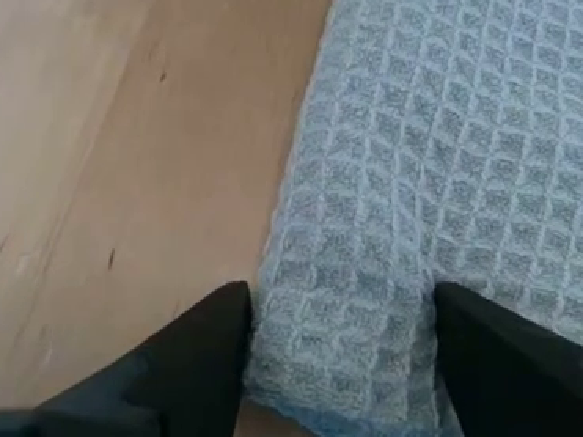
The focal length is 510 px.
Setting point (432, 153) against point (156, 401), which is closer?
point (156, 401)

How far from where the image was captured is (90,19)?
0.11 metres

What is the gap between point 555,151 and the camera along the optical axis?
0.389ft

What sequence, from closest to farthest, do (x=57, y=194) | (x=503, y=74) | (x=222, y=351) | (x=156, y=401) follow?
(x=156, y=401), (x=222, y=351), (x=57, y=194), (x=503, y=74)

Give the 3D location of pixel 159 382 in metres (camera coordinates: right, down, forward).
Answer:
(-0.017, 0.021, 0.064)

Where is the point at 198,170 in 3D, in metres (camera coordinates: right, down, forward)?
(-0.019, -0.010, 0.105)

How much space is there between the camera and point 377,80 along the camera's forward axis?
115 mm

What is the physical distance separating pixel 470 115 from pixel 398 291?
4.7 cm

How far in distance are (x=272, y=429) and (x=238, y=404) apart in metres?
0.01

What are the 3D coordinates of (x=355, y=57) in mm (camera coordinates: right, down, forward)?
(14, -36, 115)

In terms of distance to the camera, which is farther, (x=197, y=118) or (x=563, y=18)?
(x=563, y=18)

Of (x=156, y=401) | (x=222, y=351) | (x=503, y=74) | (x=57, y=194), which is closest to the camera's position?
(x=156, y=401)

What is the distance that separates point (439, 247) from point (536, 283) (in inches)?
0.88

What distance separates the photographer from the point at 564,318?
0.11 m

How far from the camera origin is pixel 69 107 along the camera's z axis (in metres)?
0.11

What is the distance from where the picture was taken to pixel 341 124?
0.11 meters

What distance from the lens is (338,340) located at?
9.7 centimetres

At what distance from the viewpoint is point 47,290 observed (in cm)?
9.6

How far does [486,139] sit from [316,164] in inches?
1.65

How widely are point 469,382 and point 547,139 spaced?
6.3cm

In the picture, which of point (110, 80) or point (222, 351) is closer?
point (222, 351)

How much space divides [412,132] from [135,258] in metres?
0.07

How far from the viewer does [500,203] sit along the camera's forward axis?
0.374 feet
